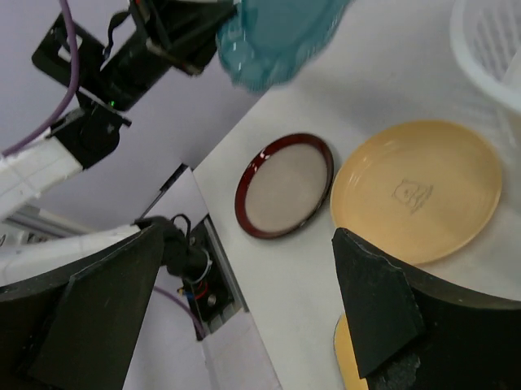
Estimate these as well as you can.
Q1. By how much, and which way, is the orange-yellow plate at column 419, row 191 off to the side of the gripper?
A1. 8.1 in to the right

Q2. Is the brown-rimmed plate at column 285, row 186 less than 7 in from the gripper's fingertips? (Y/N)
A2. N

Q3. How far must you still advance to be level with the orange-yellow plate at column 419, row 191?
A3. 7.1 in

